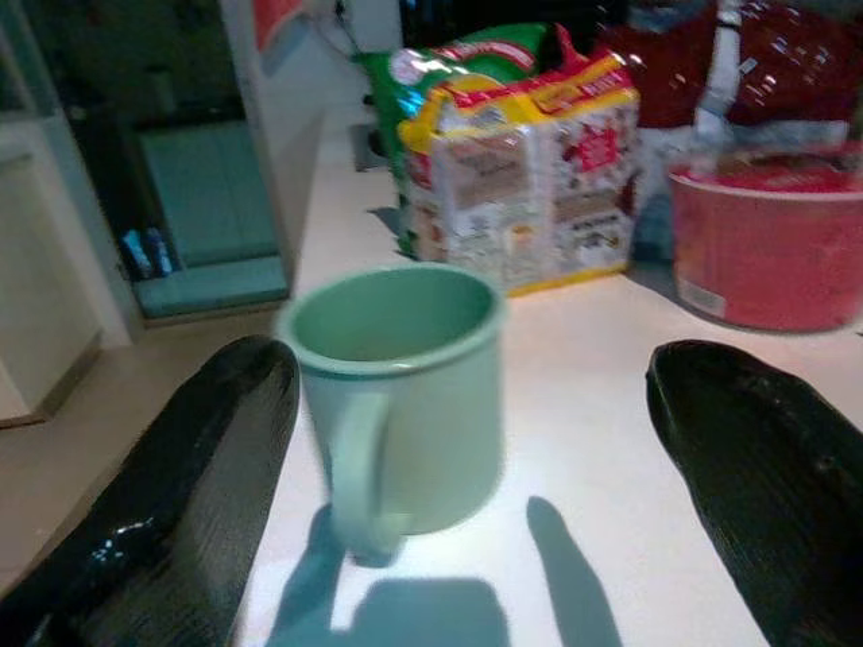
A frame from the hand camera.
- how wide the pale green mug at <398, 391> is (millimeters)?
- It's about 68 millimeters across.
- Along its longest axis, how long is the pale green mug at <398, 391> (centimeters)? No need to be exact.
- 10 centimeters end to end.
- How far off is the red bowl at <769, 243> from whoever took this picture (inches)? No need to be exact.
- Looks like 11 inches.
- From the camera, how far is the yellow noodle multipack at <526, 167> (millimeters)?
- It's 320 millimeters away.
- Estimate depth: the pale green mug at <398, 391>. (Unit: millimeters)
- Close to 166 millimeters.
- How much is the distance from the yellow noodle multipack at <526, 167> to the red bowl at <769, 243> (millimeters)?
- My estimate is 133 millimeters.
